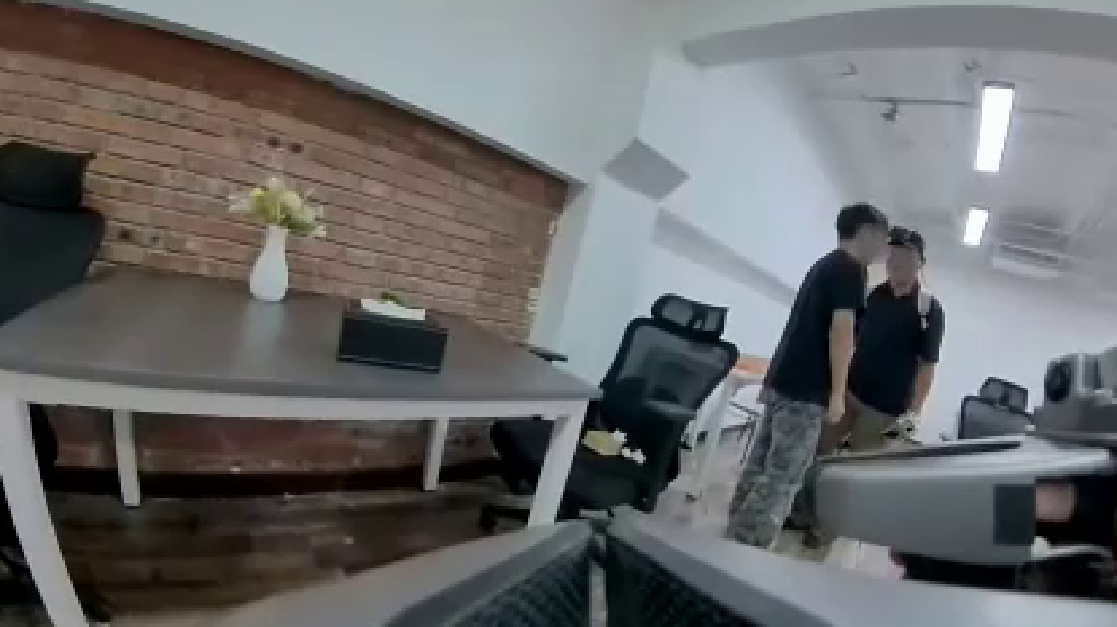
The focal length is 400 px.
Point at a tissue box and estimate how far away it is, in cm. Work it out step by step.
Location: (391, 340)
Opposite edges: (339, 334), (446, 349)
Size in pixels = √((446 - 339)² + (349 - 334)²) = 108 px
Actual size ≈ 20.8 cm
Distance = focal length × actual size / size in pixels = 400 × 20.8 / 108 = 77.0 cm
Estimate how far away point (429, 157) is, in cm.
132.3
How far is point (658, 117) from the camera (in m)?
1.552
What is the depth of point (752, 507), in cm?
163.6
